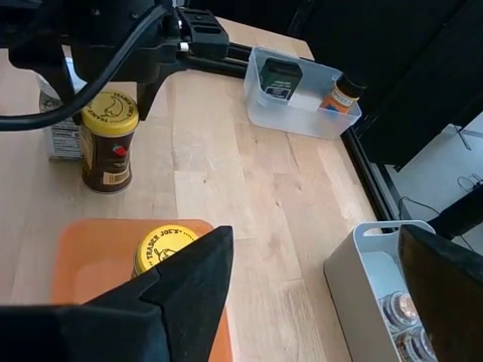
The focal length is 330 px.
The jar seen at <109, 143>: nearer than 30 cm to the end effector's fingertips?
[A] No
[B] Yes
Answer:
B
